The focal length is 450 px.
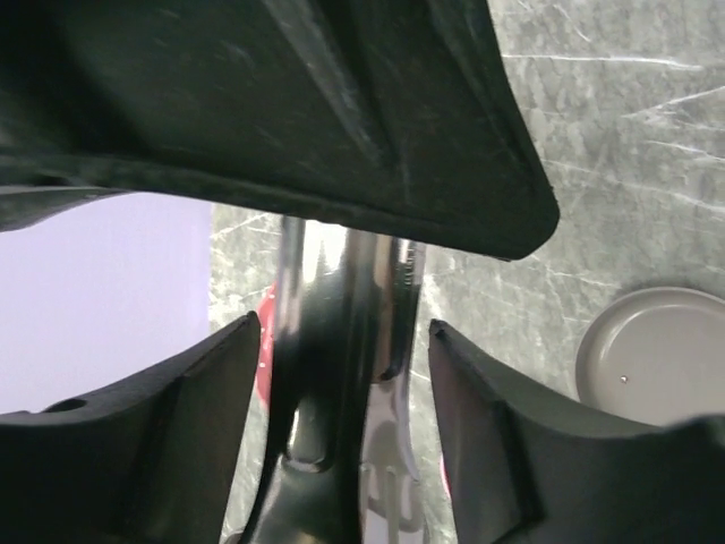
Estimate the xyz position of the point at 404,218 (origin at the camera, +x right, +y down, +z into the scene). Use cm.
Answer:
(0.7, -0.9, 7.2)

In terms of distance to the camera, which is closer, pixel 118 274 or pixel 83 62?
pixel 83 62

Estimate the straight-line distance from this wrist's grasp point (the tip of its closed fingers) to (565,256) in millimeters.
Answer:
245

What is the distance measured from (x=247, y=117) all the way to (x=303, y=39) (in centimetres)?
1.3

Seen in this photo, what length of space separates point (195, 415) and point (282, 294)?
1.39 inches

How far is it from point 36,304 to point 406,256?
0.59 metres

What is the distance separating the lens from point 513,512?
68mm

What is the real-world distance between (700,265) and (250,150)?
315mm

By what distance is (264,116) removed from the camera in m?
0.06

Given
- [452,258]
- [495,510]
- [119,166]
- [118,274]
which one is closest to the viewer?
[119,166]

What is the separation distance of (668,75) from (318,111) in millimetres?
328

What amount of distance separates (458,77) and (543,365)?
31.4cm

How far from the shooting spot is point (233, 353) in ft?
0.40

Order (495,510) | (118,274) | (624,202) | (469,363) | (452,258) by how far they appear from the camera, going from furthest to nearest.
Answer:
(118,274), (452,258), (624,202), (469,363), (495,510)

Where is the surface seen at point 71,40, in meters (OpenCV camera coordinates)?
(-0.036, -0.029, 0.054)

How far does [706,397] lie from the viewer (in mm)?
265

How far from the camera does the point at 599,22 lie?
0.32 meters

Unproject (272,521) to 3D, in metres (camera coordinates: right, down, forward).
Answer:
(-0.017, 0.049, 0.087)

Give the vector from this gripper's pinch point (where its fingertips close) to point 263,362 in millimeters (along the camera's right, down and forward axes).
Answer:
(-116, 91, 405)

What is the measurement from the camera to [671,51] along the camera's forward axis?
11.46 inches

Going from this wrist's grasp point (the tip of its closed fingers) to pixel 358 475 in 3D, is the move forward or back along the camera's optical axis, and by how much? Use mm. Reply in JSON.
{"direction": "back", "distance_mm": 61}

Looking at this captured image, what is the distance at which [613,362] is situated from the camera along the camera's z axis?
0.998ft

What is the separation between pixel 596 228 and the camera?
0.32 meters

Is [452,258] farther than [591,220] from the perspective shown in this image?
Yes

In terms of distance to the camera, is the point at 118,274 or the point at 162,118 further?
the point at 118,274

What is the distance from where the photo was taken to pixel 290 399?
85 millimetres

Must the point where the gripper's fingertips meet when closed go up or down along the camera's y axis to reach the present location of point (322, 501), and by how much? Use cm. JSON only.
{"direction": "down", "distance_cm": 2.6}
